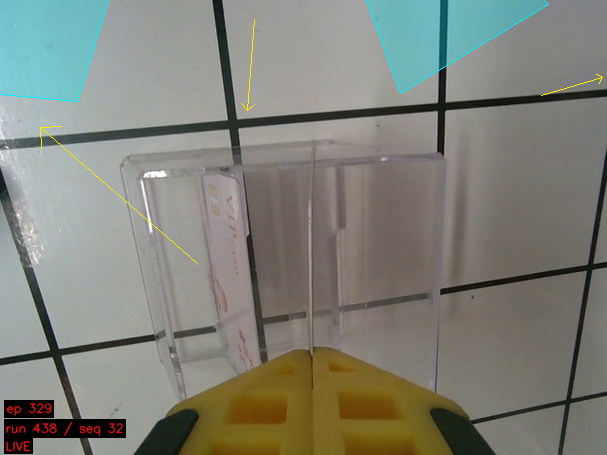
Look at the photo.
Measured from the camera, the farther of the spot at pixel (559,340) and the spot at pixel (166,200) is the spot at pixel (559,340).
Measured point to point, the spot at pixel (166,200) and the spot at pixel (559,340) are 25 cm apart.
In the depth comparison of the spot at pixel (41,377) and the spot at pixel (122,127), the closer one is the spot at pixel (122,127).
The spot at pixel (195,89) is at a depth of 16 cm.
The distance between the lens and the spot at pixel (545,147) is 20 cm.
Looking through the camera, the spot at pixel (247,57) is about 16 cm away.
